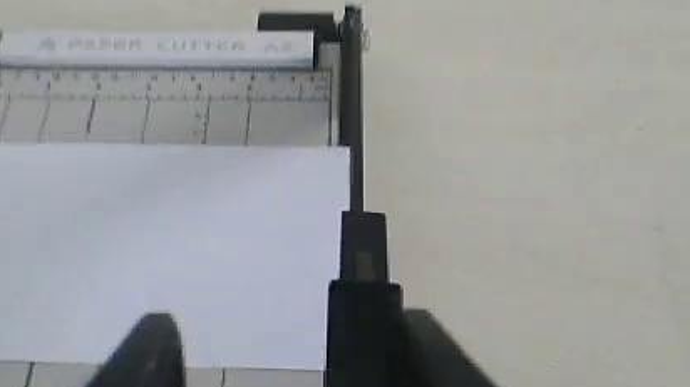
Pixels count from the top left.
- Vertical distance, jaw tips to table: 24.2 cm
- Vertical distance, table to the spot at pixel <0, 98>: 3.5 cm
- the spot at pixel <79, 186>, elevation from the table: 3.7 cm
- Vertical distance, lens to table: 35.7 cm
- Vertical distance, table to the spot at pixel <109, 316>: 3.7 cm
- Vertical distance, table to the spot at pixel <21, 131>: 3.4 cm
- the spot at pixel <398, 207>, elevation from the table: 0.0 cm
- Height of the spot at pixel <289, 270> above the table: 3.7 cm
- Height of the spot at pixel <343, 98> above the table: 4.1 cm
